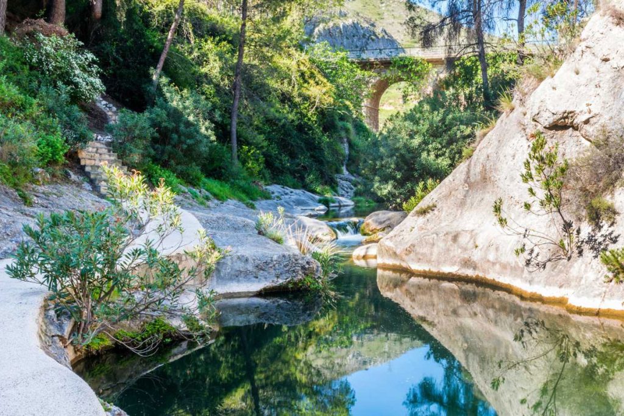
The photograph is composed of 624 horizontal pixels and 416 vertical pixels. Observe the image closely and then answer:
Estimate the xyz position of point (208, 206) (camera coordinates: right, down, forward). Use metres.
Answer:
(-3.39, -0.06, 16.58)

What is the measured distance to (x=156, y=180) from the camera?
15.7 m

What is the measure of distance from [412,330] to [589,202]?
3707 mm

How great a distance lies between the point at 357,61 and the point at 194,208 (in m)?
24.8

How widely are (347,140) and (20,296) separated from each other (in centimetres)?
3524

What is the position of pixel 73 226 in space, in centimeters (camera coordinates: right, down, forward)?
(-222, 17, 473)

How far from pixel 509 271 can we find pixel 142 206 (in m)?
6.89

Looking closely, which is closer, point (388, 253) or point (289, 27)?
point (388, 253)

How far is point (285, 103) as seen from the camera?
30141 mm

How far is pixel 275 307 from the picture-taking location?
28.4 feet

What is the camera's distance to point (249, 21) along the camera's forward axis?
72.7 feet

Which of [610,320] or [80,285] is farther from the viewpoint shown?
[610,320]

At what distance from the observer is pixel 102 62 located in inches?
787

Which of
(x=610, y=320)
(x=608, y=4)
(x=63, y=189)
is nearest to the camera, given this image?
(x=610, y=320)

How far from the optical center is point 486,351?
6703mm

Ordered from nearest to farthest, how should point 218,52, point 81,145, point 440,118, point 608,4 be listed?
point 608,4
point 81,145
point 440,118
point 218,52

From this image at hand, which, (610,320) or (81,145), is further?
(81,145)

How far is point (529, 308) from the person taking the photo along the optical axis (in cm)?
832

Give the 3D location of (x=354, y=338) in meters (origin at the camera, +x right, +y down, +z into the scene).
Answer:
(0.62, 1.90, 7.38)

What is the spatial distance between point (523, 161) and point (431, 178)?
8.24m

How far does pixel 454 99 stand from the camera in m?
20.0

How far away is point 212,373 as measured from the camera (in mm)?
5938

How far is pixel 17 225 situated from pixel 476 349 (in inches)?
279
